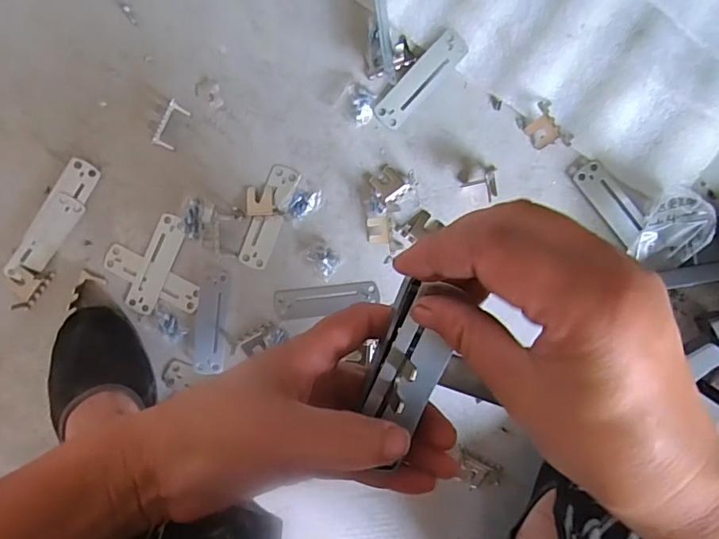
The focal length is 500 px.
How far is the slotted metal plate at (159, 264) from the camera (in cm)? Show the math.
Edges: (177, 216), (136, 312)
Actual size ~ 9.7 cm
Size in the image = sqrt((177 - 136)**2 + (312 - 216)**2) = 104 px
Depth = focal length * actual size / size in the image = 500 * 9.7 / 104 = 46.6 cm
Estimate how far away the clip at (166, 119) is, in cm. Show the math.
Edges: (175, 99), (153, 144)
Actual size ~ 4.4 cm
Size in the image = sqrt((175 - 153)**2 + (144 - 99)**2) = 50 px
Depth = focal length * actual size / size in the image = 500 * 4.4 / 50 = 44.0 cm
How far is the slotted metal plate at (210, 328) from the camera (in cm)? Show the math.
Edges: (214, 270), (209, 375)
Actual size ~ 9.7 cm
Size in the image = sqrt((214 - 209)**2 + (375 - 270)**2) = 105 px
Depth = focal length * actual size / size in the image = 500 * 9.7 / 105 = 46.2 cm
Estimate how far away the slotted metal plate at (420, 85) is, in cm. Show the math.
Edges: (461, 36), (381, 122)
Actual size ~ 10.3 cm
Size in the image = sqrt((461 - 381)**2 + (122 - 36)**2) = 117 px
Depth = focal length * actual size / size in the image = 500 * 10.3 / 117 = 44.0 cm
